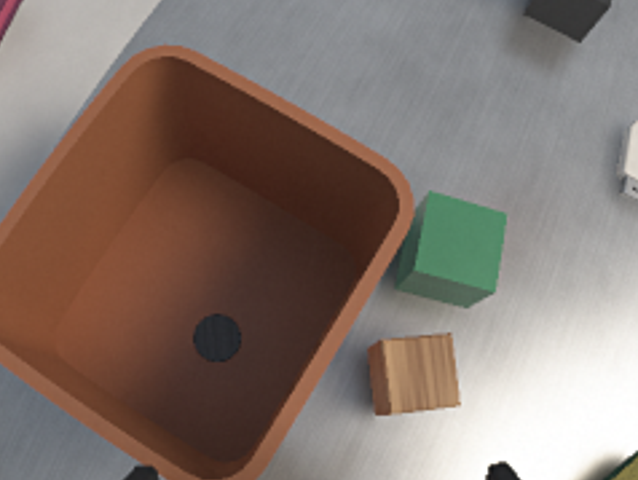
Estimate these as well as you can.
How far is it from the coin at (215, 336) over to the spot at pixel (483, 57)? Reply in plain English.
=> Looks like 183 mm.
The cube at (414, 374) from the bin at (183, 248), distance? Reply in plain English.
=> It's about 102 mm.
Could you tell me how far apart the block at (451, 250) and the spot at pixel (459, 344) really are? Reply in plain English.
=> It's about 46 mm.
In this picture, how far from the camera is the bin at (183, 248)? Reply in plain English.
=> Depth: 240 mm.
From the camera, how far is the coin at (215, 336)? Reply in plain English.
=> 229 mm from the camera.
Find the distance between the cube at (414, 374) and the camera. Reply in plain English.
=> 211 mm or so.
